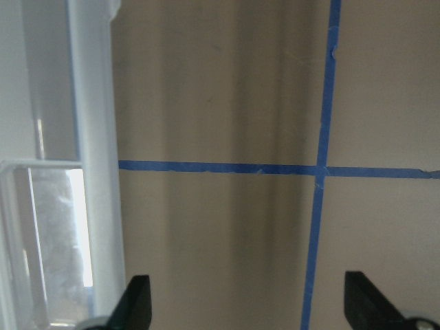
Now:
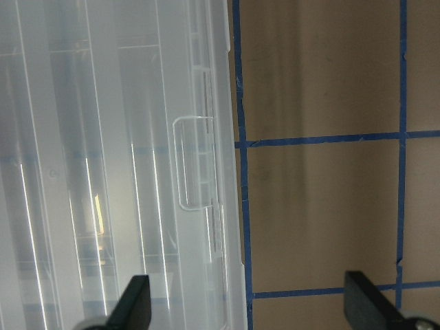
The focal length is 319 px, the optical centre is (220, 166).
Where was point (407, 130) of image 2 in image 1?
[327, 164]
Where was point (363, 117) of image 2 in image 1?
[264, 140]
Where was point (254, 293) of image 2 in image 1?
out of view
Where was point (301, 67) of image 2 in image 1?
[173, 55]
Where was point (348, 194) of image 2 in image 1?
[237, 245]
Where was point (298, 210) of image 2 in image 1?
[164, 262]
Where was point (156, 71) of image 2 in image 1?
out of view
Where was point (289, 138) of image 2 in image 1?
[153, 161]
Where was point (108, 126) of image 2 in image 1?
out of view
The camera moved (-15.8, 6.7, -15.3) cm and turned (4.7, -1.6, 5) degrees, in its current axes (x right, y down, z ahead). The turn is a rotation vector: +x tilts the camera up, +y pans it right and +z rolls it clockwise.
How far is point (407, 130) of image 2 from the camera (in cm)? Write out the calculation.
Match in image 1: (327, 164)
Lens distortion: small
With the camera's turn undone = (327, 164) rotated by (-4.7, 1.6, -5) degrees = (338, 180)
Shift in x = 338 − 407 = -69 px
Pixels from centre = 338 − 220 = 118 px
Depth = (focal length × move right − pixels from centre × move ahead) ÷ shift = (319 × (-15.8) − 118 × (-15.3)) ÷ (-69) = (-5040.2 − (-1805.4)) ÷ (-69) = -3234.8 ÷ (-69) = 46.9 cm
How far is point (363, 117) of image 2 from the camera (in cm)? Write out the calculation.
Match in image 1: (264, 140)
Lens distortion: small
With the camera's turn undone = (264, 140) rotated by (-4.7, 1.6, -5) degrees = (272, 162)
Shift in x = 272 − 363 = -91 px
Pixels from centre = 272 − 220 = 52 px
Depth = (focal length × move right − pixels from centre × move ahead) ÷ shift = (319 × (-15.8) − 52 × (-15.3)) ÷ (-91) = (-5040.2 − (-795.6)) ÷ (-91) = -4244.6 ÷ (-91) = 46.6 cm
